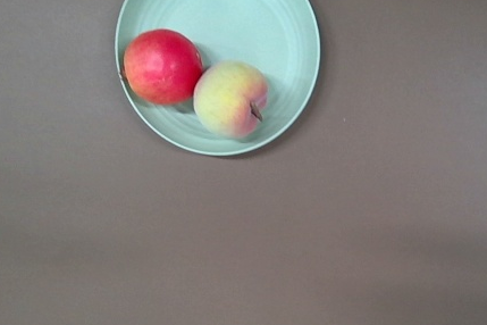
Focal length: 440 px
1. Suppose the image were accidentally flipped left-to-right. On which side of centre would the red fruit @ (161,66) then be, left or right?
right
2. Is the strip of image to the left of the red fruit @ (161,66) narrower than the strip to its right?
yes
